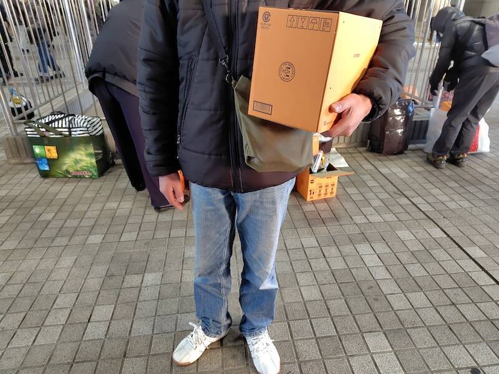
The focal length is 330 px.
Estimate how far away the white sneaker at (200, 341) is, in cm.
140.4
